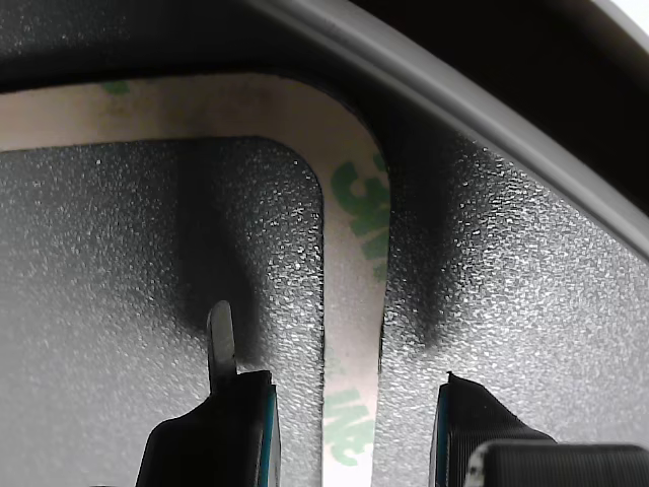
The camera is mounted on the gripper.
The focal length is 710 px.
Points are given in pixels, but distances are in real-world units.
Q1. Say how far point [620, 389] is from point [412, 217]. Tell me briefly.
A1. Approximately 6.7 centimetres.

Q2. How far into the scene is point [335, 358], counting from the camera? Tell me briefly.
A2. Depth: 12.7 centimetres.

Q3. What's the distance from my viewpoint to point [412, 217]? Answer in a sentence.
A3. It's about 11.7 centimetres away.

